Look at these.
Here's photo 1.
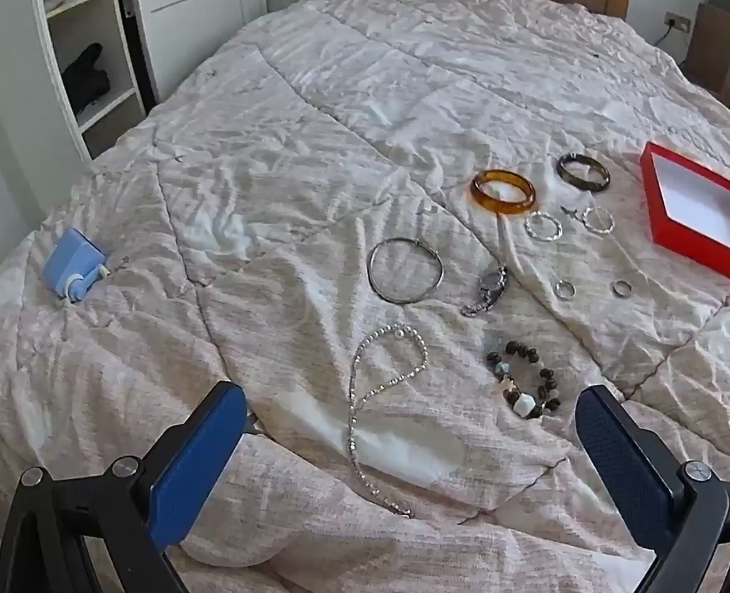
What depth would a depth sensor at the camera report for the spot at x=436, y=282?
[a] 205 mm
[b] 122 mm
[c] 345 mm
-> c
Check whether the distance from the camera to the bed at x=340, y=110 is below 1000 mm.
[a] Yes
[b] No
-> a
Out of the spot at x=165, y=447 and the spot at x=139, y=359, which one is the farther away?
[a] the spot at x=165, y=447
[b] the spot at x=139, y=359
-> b
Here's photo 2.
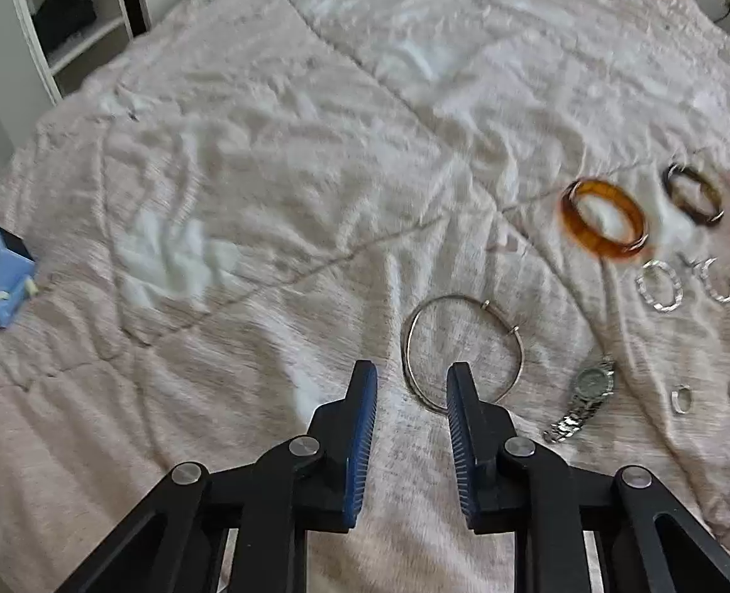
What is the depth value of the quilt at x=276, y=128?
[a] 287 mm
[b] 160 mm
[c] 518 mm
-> a
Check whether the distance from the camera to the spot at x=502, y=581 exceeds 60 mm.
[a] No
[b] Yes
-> b
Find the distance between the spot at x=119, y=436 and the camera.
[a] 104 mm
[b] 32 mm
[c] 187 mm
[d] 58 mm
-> c
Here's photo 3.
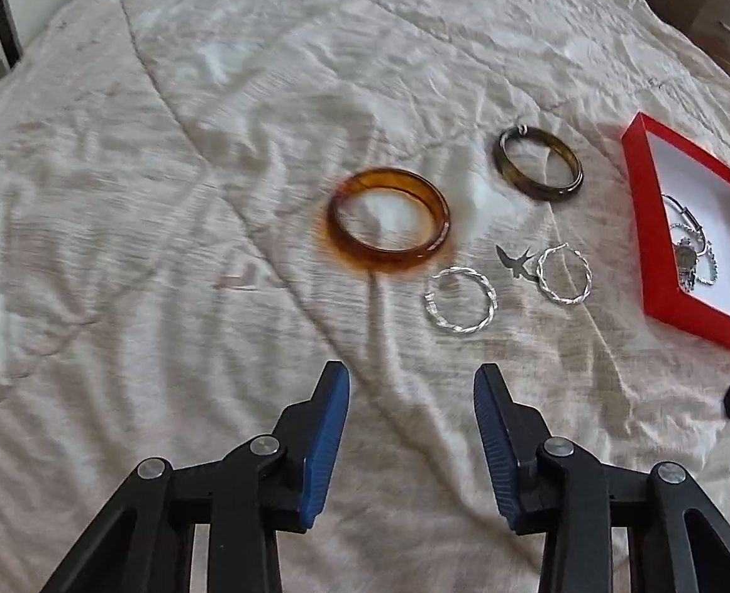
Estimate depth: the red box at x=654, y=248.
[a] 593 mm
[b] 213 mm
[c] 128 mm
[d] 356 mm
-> b
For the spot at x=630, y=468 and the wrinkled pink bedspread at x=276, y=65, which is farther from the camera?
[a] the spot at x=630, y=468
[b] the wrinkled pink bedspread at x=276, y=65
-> b
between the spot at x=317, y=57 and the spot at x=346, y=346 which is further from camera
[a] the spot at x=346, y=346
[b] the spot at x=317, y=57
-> b
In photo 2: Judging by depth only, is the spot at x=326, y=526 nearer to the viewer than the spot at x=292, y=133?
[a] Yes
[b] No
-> a
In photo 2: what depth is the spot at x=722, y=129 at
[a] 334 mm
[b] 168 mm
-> a
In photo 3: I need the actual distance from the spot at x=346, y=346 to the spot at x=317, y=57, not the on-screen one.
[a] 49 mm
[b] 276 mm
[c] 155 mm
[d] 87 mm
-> b
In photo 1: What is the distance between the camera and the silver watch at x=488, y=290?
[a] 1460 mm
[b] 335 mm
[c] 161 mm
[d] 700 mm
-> b
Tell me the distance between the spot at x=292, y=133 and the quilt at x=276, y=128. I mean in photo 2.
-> 16 mm.
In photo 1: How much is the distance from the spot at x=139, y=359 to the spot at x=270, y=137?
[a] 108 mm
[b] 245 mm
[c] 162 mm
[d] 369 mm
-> d
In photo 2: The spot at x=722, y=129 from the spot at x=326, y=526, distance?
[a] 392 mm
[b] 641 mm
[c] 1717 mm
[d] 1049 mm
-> b
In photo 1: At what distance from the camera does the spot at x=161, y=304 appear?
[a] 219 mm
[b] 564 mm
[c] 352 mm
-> c
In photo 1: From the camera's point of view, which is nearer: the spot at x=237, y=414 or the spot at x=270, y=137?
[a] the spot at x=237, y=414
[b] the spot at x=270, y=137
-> a
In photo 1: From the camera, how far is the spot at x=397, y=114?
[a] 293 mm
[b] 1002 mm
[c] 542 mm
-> c
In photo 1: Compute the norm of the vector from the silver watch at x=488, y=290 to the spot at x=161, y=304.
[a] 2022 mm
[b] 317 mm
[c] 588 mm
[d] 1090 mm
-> b
